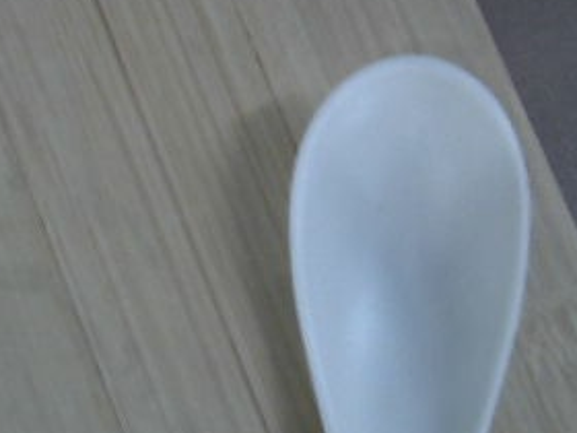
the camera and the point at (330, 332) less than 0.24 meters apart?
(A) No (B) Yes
B
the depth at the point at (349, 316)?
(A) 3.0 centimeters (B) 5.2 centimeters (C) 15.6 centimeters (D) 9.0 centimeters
C
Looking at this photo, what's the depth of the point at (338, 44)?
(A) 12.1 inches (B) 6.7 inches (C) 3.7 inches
B
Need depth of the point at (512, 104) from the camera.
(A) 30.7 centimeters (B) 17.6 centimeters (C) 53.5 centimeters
B
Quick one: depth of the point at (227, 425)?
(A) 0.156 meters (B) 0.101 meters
A
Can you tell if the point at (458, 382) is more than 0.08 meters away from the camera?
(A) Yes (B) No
A
